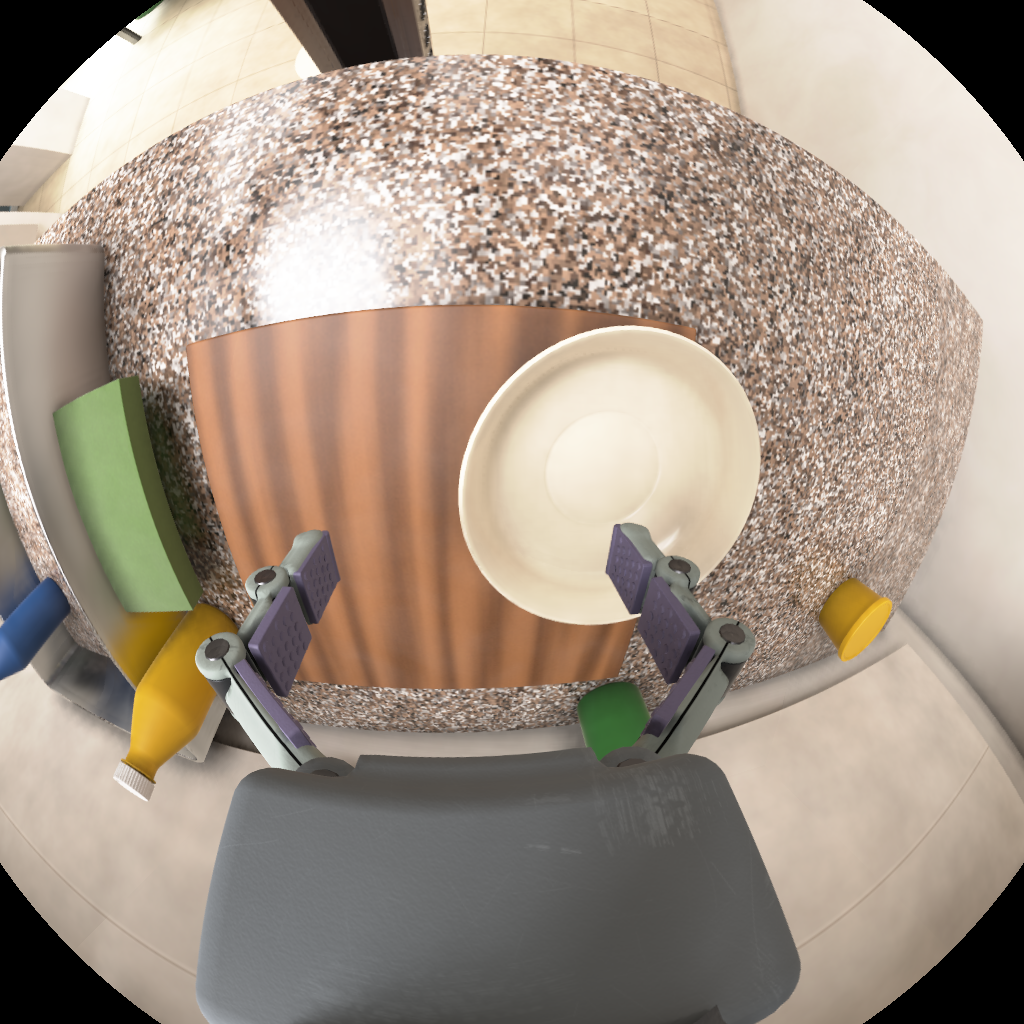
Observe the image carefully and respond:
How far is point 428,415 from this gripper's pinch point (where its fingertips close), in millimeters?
108

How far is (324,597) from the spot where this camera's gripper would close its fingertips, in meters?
0.057

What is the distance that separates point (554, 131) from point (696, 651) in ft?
0.917

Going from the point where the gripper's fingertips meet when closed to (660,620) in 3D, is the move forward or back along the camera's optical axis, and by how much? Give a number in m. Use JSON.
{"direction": "back", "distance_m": 0.037}

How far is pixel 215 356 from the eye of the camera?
6.85 inches

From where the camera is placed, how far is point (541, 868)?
0.097 ft

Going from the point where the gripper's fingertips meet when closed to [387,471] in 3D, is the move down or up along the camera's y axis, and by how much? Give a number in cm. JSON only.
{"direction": "up", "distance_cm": 4.0}

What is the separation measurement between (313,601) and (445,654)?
21.4 centimetres

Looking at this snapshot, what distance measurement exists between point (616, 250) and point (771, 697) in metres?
0.572

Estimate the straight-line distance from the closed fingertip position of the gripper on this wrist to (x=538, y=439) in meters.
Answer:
0.099

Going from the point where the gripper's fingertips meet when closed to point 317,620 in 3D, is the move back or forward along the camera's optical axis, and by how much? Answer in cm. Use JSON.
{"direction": "back", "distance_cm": 2.6}

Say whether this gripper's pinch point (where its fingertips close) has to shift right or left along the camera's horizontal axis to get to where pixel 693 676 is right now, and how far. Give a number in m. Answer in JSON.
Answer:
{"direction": "right", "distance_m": 0.057}

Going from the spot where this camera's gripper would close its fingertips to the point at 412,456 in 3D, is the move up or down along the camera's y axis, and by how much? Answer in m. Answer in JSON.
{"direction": "up", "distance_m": 0.049}

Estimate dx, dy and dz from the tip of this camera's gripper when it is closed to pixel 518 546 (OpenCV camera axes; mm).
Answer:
(19, 7, 96)

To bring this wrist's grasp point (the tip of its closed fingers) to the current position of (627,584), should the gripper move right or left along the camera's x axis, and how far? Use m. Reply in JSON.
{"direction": "right", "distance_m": 0.055}

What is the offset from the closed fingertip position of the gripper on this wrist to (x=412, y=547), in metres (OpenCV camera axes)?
(-0.054, 0.010, 0.113)

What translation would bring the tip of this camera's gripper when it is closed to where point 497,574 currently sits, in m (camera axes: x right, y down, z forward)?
(0.007, 0.021, 0.073)

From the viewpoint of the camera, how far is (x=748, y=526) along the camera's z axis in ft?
0.954

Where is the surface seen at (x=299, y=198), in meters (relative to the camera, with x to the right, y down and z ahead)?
(-0.132, -0.195, 0.147)

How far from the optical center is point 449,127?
138 mm
